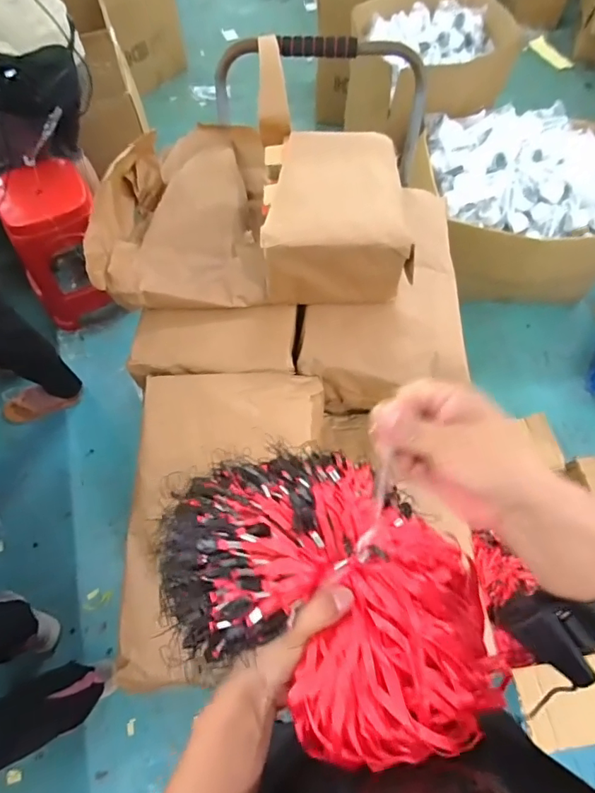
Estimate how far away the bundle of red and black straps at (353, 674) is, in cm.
40.1
